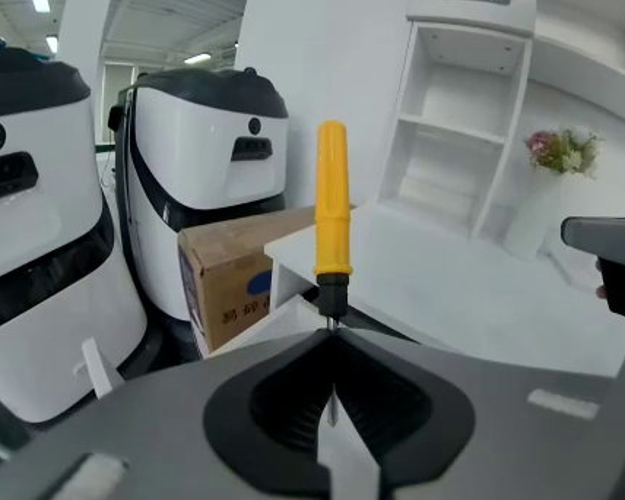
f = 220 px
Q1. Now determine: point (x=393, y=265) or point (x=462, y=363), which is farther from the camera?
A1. point (x=393, y=265)

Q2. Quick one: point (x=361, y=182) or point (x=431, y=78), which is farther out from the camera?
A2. point (x=361, y=182)

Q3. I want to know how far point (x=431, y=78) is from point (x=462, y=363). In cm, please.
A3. 82.0 cm

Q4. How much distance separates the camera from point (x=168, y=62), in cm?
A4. 333.6 cm

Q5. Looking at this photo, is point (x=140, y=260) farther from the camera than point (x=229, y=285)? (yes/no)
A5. yes

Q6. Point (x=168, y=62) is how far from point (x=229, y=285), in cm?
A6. 582.0 cm

